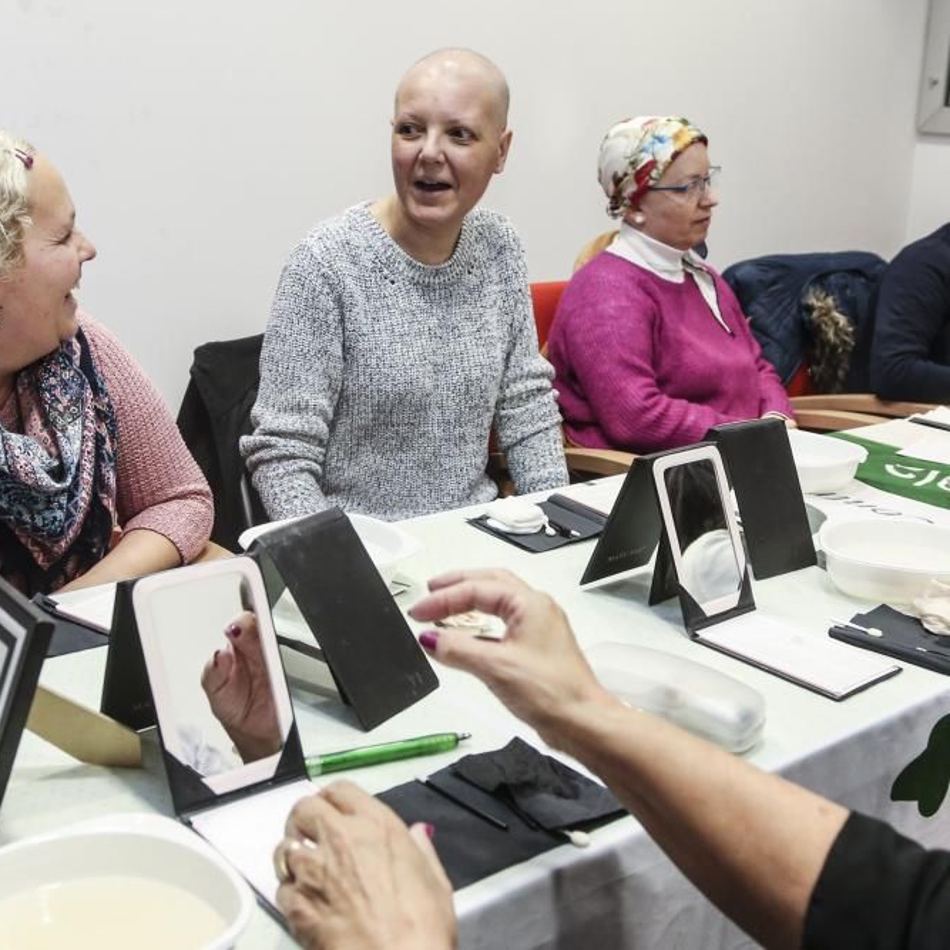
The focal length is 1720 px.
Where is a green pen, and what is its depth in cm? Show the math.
Position in the image: (383, 752)
Opposite edges: (308, 766), (469, 737)
Size in the image = sqrt((469 - 308)^2 + (766 - 737)^2) = 164 px
True size ≈ 16.3 cm
Distance from the camera = focal length * true size / size in the image = 1720 * 16.3 / 164 = 171.0 cm
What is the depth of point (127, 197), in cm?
321.4
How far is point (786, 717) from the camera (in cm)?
180.4
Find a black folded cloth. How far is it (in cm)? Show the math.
Position in the image: (504, 802)
Opposite edges: (402, 819), (613, 796)
Size in the image = sqrt((613 - 402)^2 + (819 - 796)^2) = 212 px
True size ≈ 20.1 cm
Distance from the camera = focal length * true size / size in the image = 1720 * 20.1 / 212 = 163.1 cm
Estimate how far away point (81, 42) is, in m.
3.074
